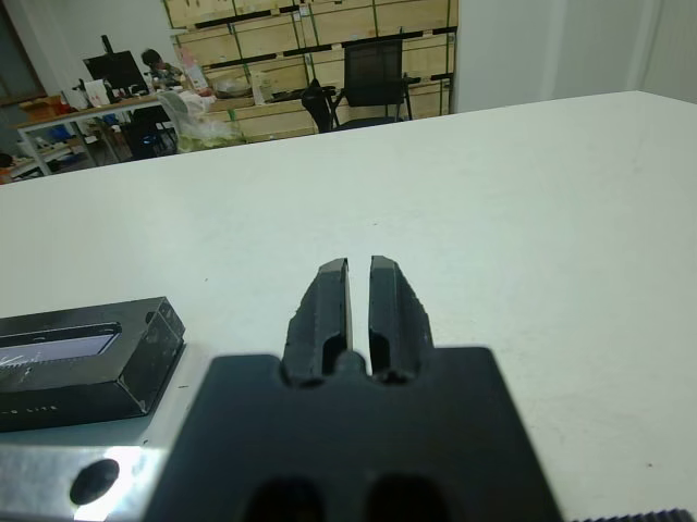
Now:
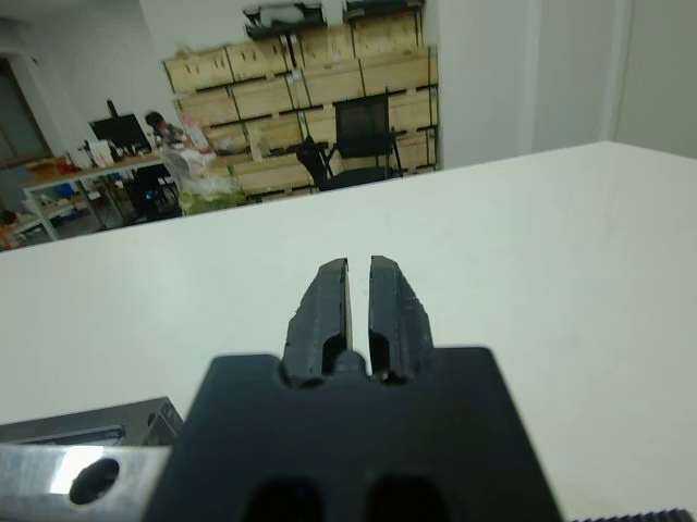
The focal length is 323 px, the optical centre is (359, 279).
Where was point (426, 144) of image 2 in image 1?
[440, 93]
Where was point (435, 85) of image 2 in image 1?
[453, 28]
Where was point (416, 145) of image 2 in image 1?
[429, 94]
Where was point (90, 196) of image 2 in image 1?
[87, 139]
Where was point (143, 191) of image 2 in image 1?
[141, 137]
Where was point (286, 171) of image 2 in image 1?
[290, 117]
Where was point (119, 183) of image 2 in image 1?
[116, 127]
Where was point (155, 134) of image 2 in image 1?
[152, 74]
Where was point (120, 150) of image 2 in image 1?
[116, 91]
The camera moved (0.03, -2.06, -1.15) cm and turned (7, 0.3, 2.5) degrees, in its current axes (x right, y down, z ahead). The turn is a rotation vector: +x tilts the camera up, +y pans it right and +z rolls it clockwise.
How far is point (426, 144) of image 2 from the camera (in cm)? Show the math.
Same point in image 1: (440, 93)
Lens distortion: small
With the camera's turn undone = (440, 93) rotated by (-7, -0.3, -2.5) degrees = (427, 139)
Parallax in y = 139 - 144 = -5 px, too small to triangulate
Depth by eye ~ 260.3 cm
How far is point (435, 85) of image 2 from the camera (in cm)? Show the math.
Same point in image 1: (453, 28)
Lens distortion: small
With the camera's turn undone = (453, 28) rotated by (-7, -0.3, -2.5) degrees = (434, 83)
Parallax in y = 83 - 85 = -2 px, too small to triangulate
Depth by eye ~ 242.7 cm
